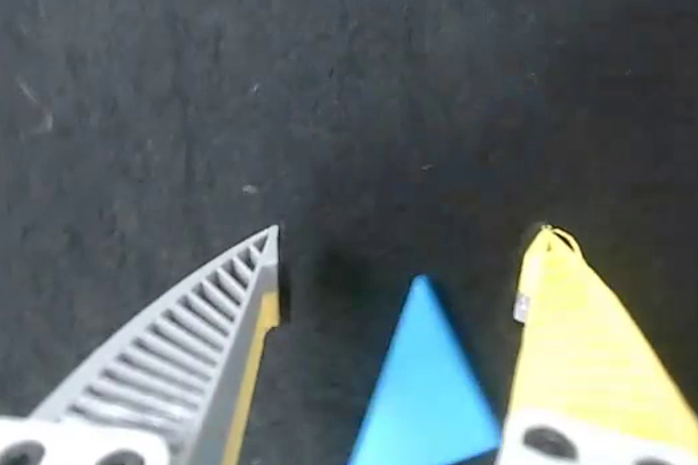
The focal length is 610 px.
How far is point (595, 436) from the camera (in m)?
0.073
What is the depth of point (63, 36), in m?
0.140
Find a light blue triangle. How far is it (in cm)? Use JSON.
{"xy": [424, 394], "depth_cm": 11.9}
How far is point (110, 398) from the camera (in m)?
0.083
